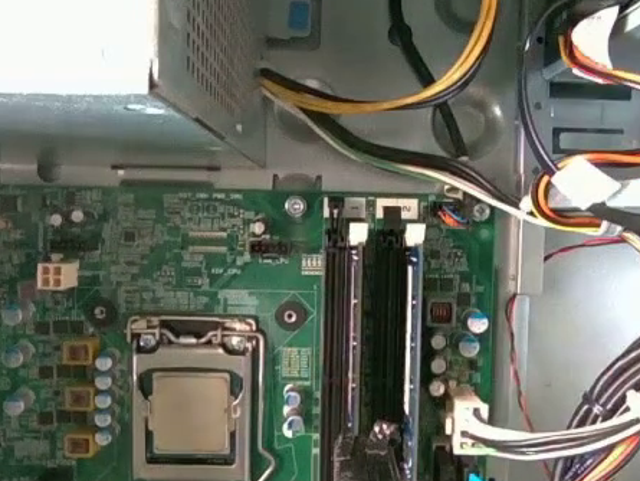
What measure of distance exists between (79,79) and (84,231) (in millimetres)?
156

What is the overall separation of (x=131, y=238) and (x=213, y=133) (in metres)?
0.112

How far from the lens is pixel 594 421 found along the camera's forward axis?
0.180 meters

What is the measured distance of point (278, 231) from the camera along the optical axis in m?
0.225

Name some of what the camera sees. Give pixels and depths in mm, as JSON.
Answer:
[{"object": "green motherboard", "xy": [160, 301], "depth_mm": 227}, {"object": "processor socket", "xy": [194, 409], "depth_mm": 223}]

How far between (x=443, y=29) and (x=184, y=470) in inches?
8.09

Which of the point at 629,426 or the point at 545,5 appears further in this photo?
the point at 545,5

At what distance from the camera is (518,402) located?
0.239 m

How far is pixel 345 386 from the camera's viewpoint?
0.220 meters

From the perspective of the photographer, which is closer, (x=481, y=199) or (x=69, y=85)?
(x=69, y=85)

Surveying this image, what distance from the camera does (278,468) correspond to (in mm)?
229

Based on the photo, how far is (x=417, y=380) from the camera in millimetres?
201

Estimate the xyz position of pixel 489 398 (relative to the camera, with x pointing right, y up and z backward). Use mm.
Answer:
(68, -63, -227)

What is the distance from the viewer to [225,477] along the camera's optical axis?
0.225 meters

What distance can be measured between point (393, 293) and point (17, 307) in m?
0.146

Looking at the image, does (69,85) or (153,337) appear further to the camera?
(153,337)

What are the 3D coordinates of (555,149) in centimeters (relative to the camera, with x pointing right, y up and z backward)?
(9.5, 3.7, -22.8)

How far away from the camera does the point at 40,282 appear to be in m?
0.215
